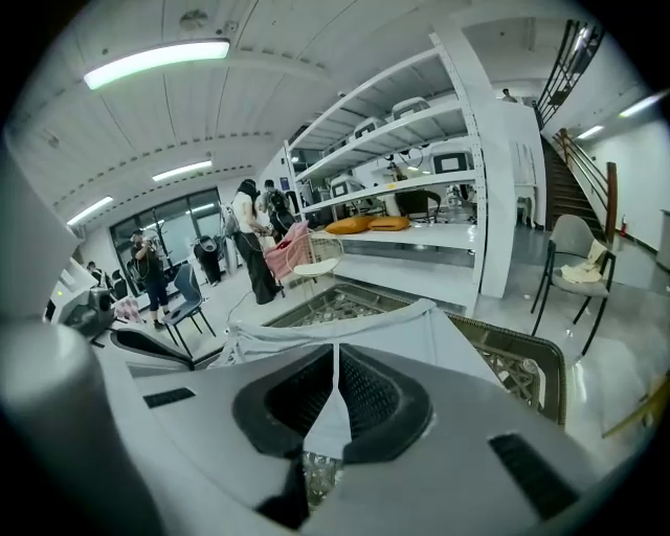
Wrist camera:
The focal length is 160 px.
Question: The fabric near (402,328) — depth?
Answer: Depth: 30.9 centimetres.

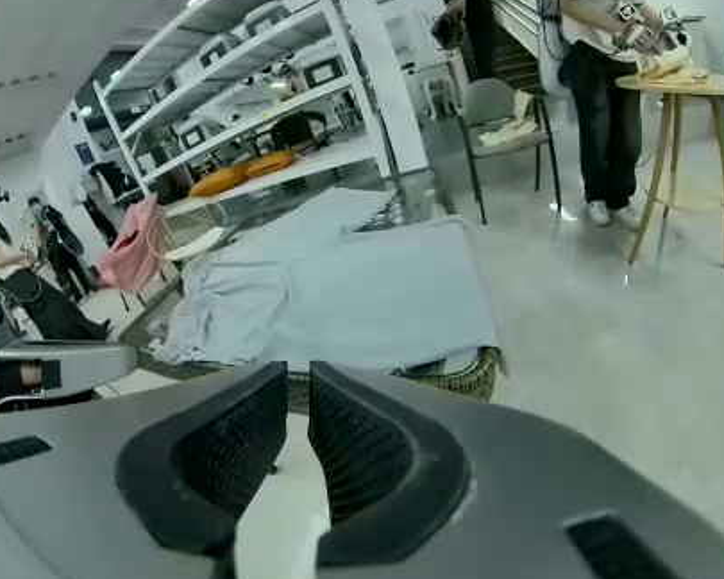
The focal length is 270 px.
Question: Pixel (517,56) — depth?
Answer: Depth: 317.8 centimetres.

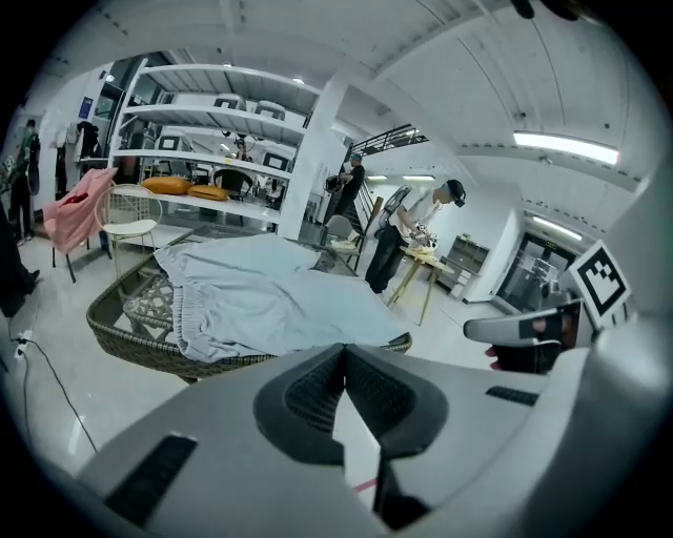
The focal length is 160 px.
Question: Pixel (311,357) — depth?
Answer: Depth: 8.5 centimetres.

